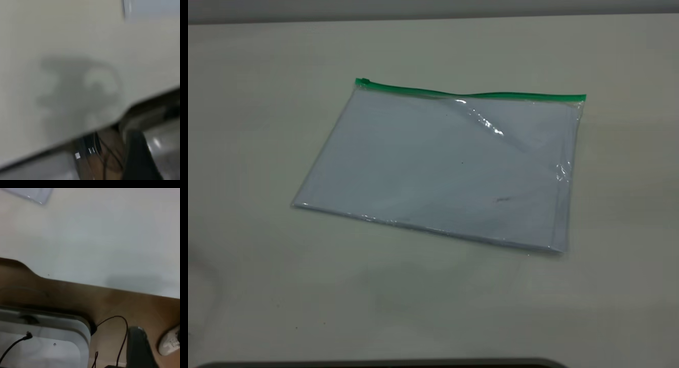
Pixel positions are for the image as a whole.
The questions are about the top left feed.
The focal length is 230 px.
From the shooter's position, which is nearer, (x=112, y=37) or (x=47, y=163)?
(x=112, y=37)

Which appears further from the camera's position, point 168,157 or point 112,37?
point 168,157

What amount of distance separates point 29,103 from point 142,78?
0.244 m

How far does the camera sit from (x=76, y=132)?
49.5 centimetres

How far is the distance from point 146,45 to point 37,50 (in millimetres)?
222

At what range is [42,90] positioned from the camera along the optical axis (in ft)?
1.562

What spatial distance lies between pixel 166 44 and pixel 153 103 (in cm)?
59.9

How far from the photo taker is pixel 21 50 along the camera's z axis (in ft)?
1.517

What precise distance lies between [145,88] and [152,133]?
37.3 cm

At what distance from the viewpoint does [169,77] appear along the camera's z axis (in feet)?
1.607

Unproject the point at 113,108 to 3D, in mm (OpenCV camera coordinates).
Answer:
(51, 39, 492)

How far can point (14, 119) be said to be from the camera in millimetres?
482

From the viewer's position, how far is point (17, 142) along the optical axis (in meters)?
0.490

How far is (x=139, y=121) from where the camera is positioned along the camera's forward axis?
97.5cm

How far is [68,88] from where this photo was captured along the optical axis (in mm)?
479

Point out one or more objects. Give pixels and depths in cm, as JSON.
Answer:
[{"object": "bag", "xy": [164, 7], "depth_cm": 47.0}]

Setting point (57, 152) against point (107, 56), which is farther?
point (57, 152)

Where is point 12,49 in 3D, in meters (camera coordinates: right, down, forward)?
(-0.153, -0.081, 0.461)
